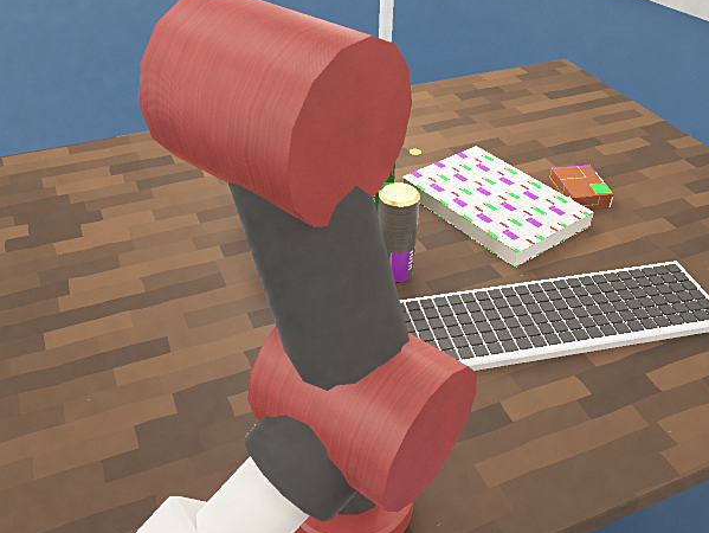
| measured depth of the book near x=498, y=205 | 108.2 centimetres. |
| more distant: the spot at pixel x=580, y=203 or the keyboard near x=564, y=315 | The spot at pixel x=580, y=203. |
| the can near x=399, y=226 z distance from camera | 91.3 centimetres. |
